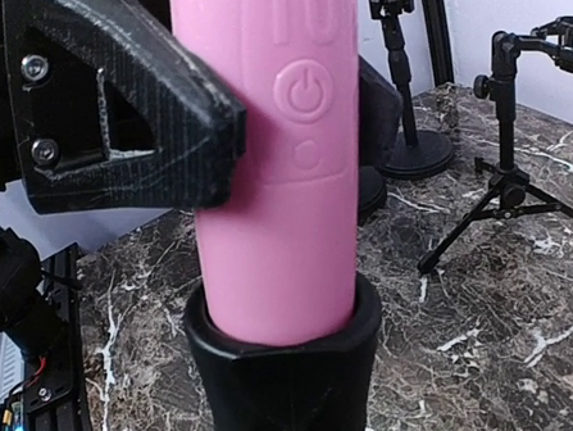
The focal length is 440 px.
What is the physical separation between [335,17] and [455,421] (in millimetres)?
293

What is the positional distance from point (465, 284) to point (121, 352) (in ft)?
1.14

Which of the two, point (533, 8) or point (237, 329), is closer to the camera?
point (237, 329)

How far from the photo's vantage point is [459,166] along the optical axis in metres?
0.52

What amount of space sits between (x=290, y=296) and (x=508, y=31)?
2.307 feet

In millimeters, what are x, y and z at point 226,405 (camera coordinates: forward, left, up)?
(85, 13, -40)

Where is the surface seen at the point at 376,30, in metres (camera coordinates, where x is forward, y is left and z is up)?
(0.707, -0.152, 0.323)

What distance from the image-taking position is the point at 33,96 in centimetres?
8.9

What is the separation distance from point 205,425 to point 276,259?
1.001ft

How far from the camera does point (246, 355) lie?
7.9cm

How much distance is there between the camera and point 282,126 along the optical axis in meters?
0.07

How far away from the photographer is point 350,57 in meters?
0.07

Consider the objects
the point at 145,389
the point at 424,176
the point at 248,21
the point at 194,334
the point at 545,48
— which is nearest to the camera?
the point at 248,21

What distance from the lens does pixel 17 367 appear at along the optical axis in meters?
0.44

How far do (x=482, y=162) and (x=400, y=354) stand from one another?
27.3 cm

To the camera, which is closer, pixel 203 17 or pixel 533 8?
pixel 203 17

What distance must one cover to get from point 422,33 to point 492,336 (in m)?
0.61

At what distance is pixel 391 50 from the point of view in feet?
1.57

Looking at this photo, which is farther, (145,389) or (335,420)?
(145,389)

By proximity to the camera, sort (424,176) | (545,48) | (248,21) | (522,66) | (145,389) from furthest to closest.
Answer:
(522,66), (424,176), (145,389), (545,48), (248,21)

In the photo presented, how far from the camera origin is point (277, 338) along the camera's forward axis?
0.08 metres

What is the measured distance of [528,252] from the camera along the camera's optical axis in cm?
37.7

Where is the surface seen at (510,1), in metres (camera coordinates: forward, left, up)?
(0.567, -0.342, 0.337)
